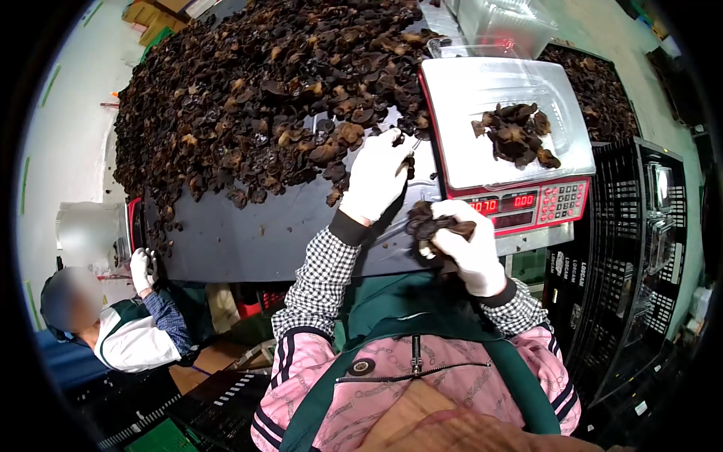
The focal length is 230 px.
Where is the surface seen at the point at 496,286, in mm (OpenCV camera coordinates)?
(160, 81, 250)

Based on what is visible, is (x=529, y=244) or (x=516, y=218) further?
(x=529, y=244)

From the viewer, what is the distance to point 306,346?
28.6cm

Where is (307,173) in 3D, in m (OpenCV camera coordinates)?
(-0.123, -0.097, 0.447)

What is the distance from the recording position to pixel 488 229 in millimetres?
245

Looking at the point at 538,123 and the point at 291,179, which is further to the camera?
the point at 291,179

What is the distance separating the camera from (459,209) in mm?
247

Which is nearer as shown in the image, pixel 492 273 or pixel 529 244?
pixel 492 273

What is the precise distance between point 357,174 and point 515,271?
3.999 feet

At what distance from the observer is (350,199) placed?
1.119 feet

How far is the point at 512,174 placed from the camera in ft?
0.94

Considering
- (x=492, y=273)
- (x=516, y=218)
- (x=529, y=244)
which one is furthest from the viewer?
(x=529, y=244)

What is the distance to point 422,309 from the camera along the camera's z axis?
0.40 m

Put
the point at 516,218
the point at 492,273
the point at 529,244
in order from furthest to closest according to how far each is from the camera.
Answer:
the point at 529,244 → the point at 516,218 → the point at 492,273

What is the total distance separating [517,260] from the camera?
3.669ft

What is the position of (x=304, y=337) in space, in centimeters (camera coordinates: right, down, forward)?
(-9.5, 16.9, 30.0)

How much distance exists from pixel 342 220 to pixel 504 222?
267mm

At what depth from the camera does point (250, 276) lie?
0.50 meters

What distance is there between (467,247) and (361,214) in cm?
15.8

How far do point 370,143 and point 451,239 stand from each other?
200 mm

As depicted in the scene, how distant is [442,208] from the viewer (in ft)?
0.81

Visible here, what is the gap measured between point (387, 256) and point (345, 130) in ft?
0.81

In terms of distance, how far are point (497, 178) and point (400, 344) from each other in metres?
0.26
